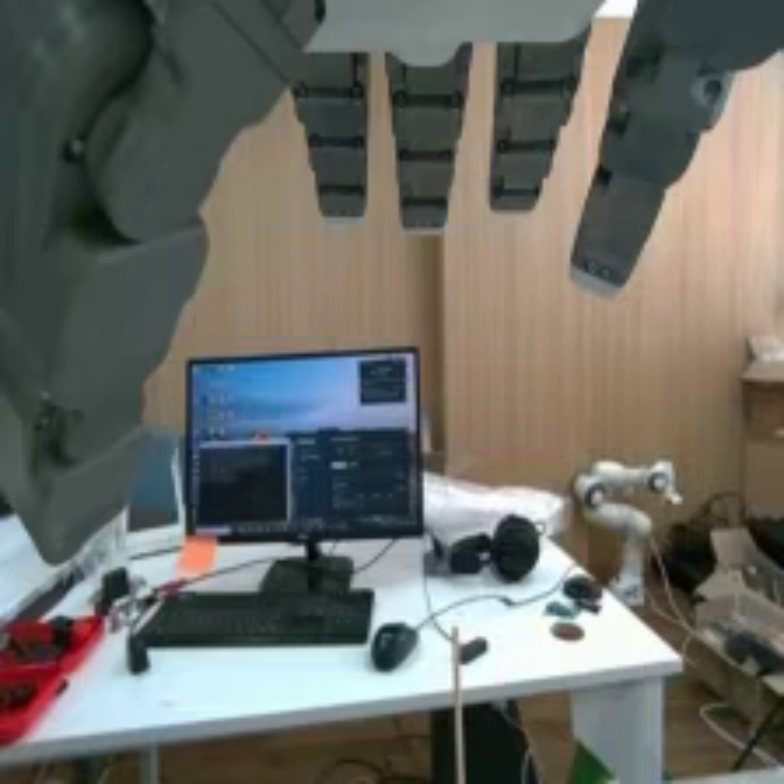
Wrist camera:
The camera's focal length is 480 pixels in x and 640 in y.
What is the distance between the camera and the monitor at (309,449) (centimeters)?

109.9 cm.

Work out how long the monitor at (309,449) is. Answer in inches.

21.1 in.

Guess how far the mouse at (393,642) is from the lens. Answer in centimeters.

80.7 cm.

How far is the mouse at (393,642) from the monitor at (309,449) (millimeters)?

413 mm.

